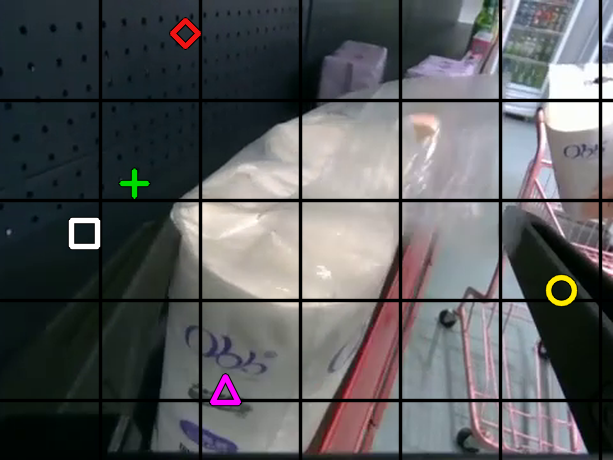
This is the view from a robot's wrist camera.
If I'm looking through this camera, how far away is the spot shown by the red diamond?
18.4 inches
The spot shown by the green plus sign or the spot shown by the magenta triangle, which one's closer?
the spot shown by the magenta triangle
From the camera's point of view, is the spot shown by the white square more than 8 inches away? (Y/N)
Y
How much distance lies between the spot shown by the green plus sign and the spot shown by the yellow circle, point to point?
17.6 inches
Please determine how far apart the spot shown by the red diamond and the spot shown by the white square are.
9.6 inches
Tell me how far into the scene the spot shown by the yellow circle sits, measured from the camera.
3.8 inches
